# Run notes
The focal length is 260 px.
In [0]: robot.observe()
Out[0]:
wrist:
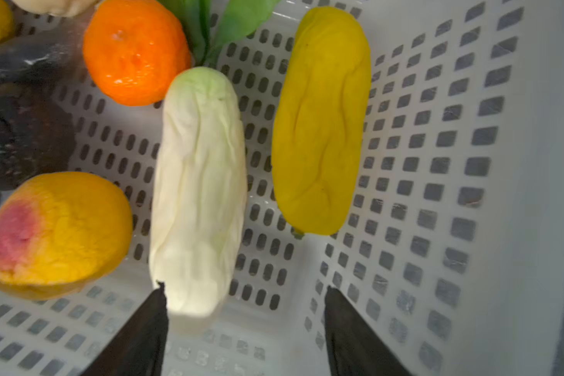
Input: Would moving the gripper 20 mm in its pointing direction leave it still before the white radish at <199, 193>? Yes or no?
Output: Yes.
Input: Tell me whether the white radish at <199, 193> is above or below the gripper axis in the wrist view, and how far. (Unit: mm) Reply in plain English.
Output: In the gripper's frame, the white radish at <199, 193> sits relative to its pointing line, up or down, at 13 mm up.
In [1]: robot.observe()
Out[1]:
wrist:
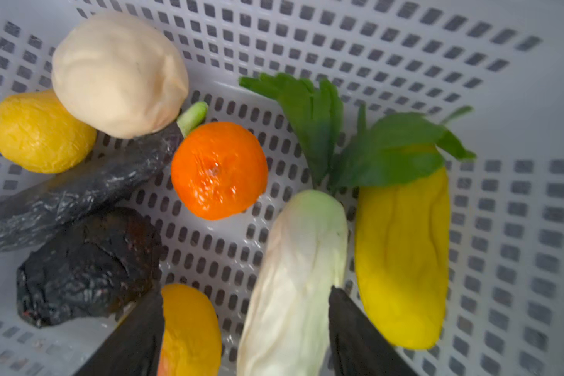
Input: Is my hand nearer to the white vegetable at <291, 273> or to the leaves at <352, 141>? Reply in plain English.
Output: From the fingertips, the nearer of the white vegetable at <291, 273> and the leaves at <352, 141> is the white vegetable.
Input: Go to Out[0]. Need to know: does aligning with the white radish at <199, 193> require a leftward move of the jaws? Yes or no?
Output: Yes.
